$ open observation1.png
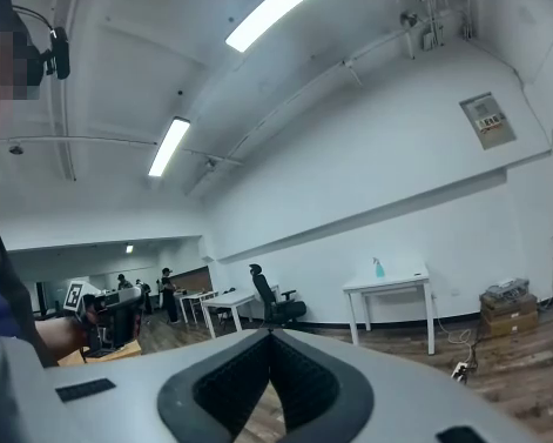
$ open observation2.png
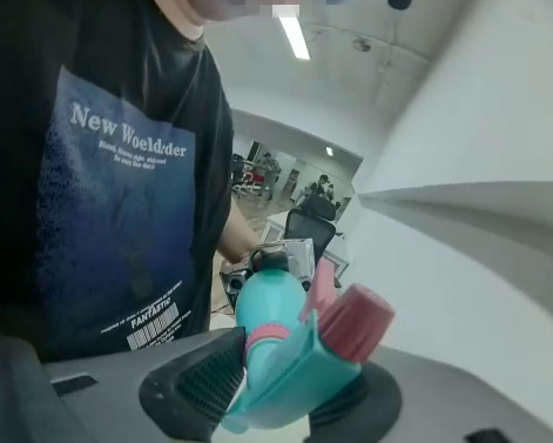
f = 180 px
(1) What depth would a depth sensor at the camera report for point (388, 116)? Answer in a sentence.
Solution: Point (388, 116) sits 2.69 meters from the camera.
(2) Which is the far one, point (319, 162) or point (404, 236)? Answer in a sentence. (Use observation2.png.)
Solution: Of point (319, 162) and point (404, 236), the camera is farther from point (319, 162).
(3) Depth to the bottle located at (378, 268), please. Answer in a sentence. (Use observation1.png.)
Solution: The depth of the bottle located at (378, 268) is 1.63 meters.
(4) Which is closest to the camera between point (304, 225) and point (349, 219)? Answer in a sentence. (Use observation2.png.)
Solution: Between point (304, 225) and point (349, 219), the one more in the foreground is point (304, 225).
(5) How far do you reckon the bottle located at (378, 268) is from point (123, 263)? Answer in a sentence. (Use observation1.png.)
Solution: The segment joining the bottle located at (378, 268) and point (123, 263) has a length of 6.89 meters.
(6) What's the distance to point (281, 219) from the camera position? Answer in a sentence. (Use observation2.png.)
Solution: In camera coordinates, point (281, 219) has a depth of 2.05 meters.
